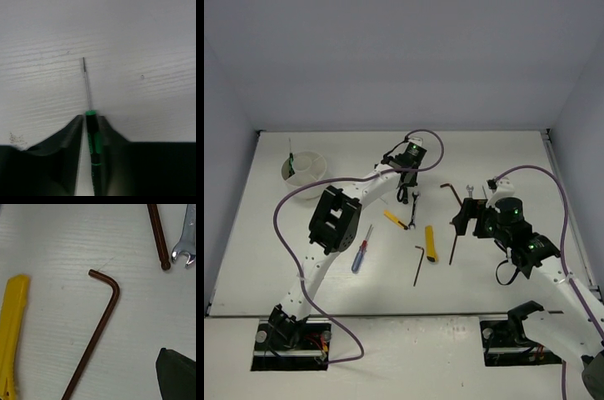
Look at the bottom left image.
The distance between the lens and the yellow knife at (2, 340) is 292 millimeters.
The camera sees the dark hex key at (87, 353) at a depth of 283 millimeters.
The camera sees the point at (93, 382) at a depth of 282 millimeters.
